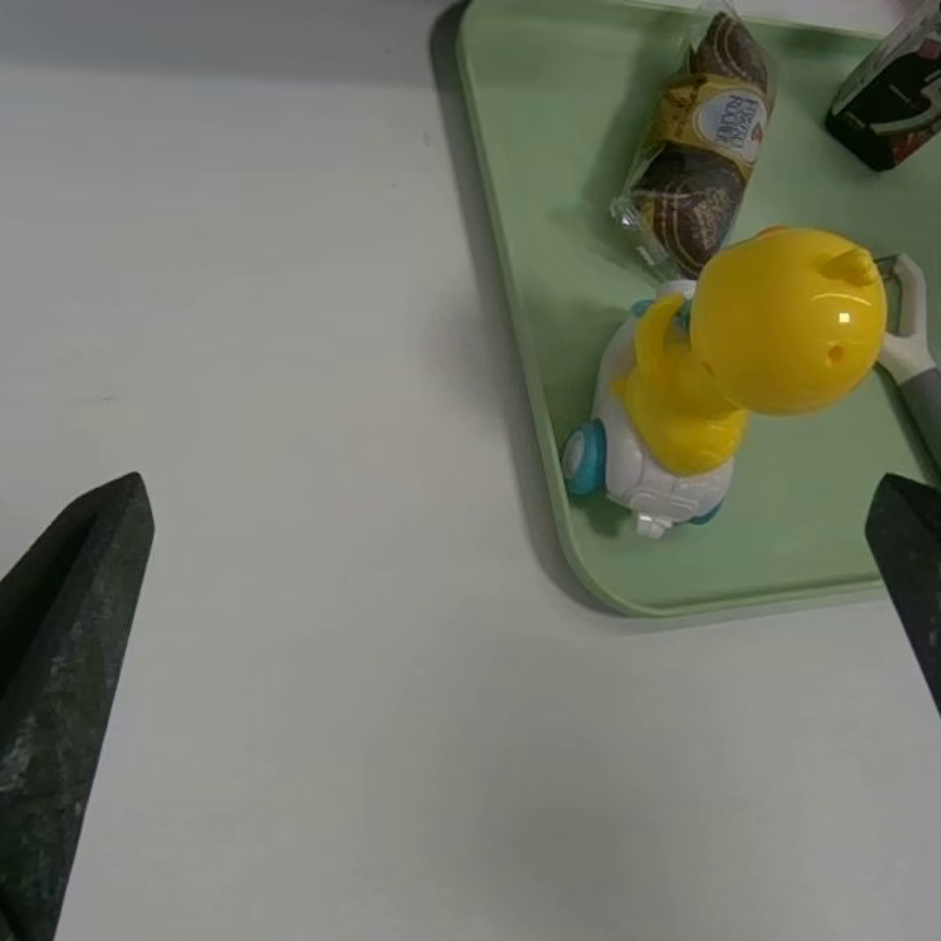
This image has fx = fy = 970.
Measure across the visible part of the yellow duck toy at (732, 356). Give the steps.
Actual span ≈ 11.7 cm
Endpoints: (582, 495), (855, 244)
Apparent span = √((855 − 582)² + (495 − 244)²) = 371 px
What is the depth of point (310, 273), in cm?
34.2
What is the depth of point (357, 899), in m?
0.29
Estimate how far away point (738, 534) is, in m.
0.37
